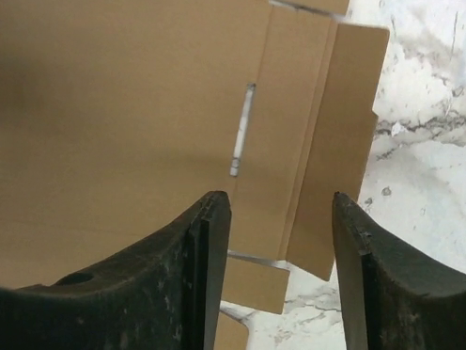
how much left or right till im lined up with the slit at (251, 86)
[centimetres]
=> Left by 1.6 centimetres.
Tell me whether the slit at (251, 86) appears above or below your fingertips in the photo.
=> Above.
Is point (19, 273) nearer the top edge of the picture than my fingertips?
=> No.
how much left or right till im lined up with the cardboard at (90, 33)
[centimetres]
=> Left by 8.9 centimetres.
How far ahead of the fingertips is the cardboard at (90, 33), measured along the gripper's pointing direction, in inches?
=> 3.2 inches.
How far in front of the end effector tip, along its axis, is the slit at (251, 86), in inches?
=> 3.1 inches.
